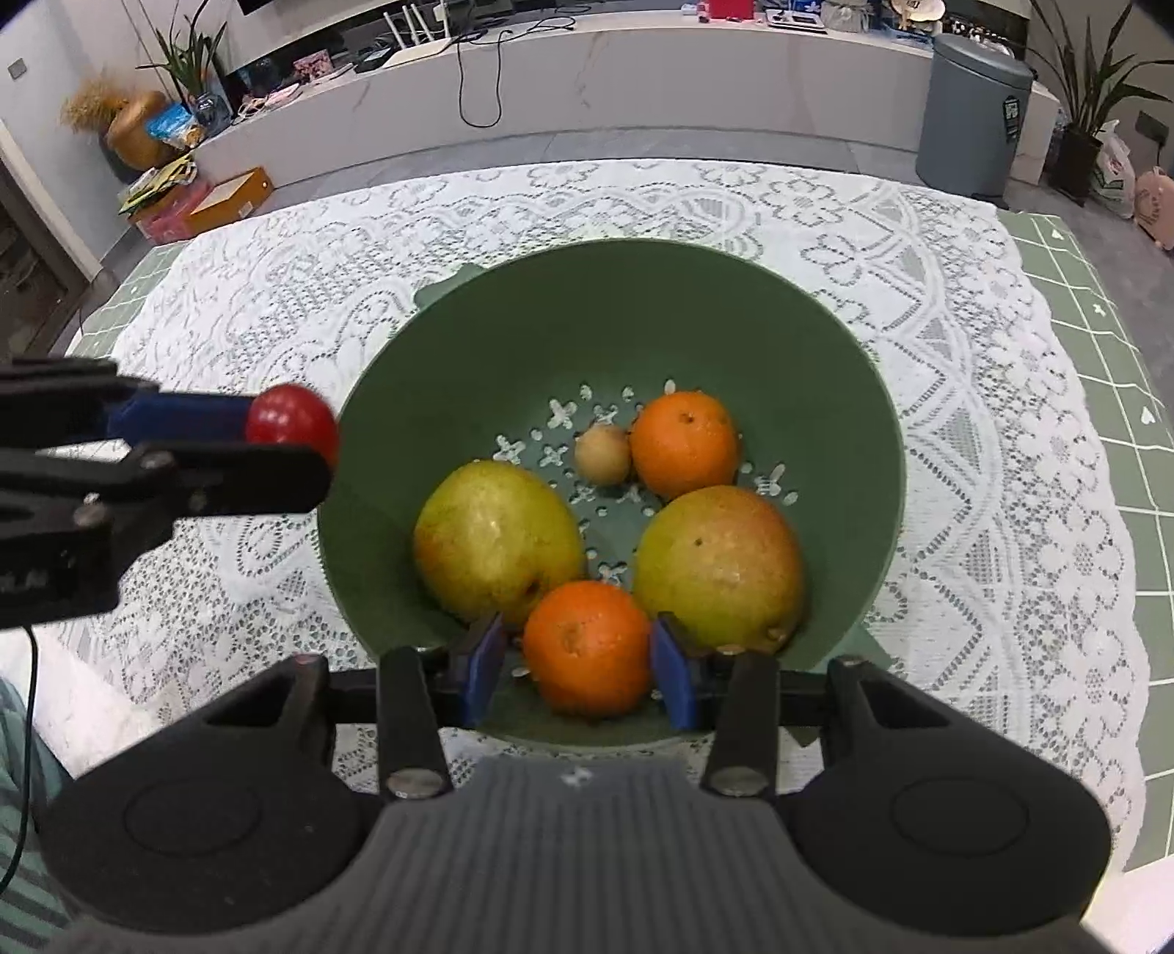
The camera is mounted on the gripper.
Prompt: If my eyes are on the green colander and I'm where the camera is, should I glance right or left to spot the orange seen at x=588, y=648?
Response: left

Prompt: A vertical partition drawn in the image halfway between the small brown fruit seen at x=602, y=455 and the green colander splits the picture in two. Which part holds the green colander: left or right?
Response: right

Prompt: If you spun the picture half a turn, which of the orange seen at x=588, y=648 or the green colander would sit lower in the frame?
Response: the green colander

